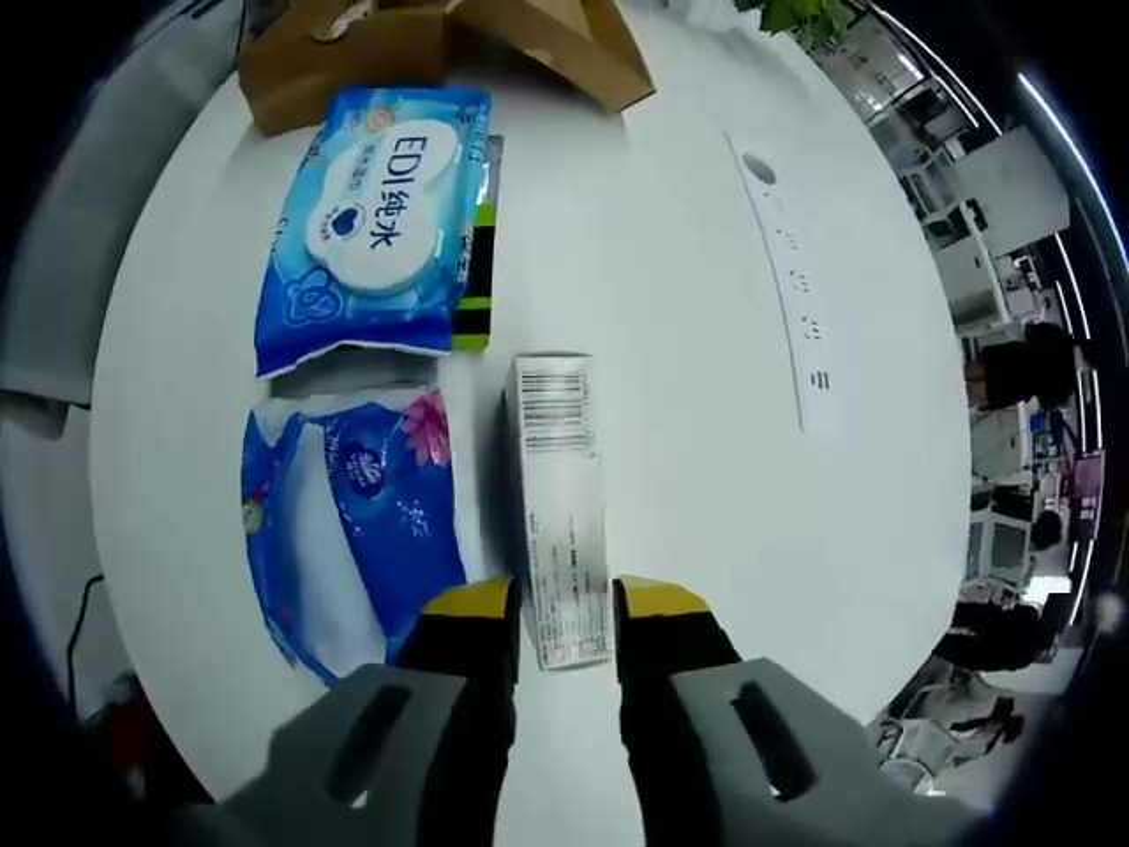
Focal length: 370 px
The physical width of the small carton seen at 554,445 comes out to 0.028 meters.
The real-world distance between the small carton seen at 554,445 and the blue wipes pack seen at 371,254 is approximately 0.119 meters.
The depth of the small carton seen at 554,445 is 0.123 meters.
